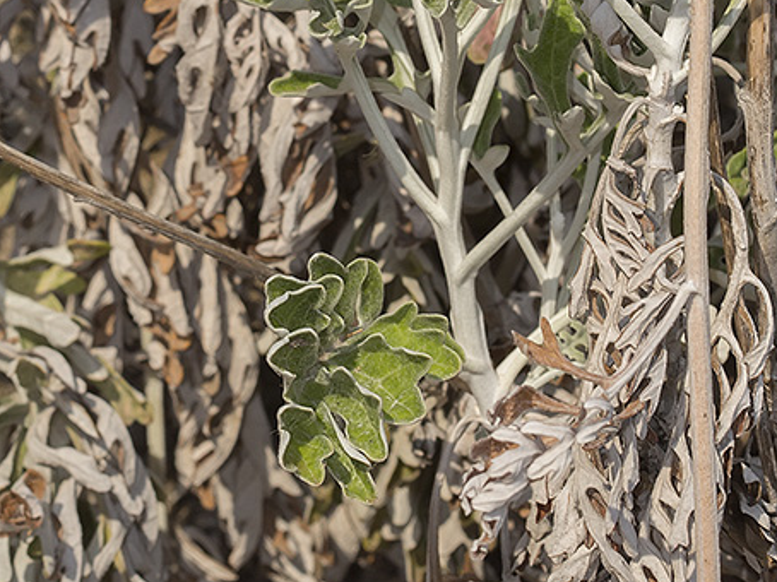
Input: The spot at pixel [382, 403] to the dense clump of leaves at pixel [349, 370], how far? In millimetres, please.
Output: 13
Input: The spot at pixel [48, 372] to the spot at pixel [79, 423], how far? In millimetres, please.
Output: 18
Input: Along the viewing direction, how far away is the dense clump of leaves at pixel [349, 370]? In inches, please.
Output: 17.0
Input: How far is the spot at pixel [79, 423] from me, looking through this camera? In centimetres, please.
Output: 52.7
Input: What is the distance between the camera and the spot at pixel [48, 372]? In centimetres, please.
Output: 52.9
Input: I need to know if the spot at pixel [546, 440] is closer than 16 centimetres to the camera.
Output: nope
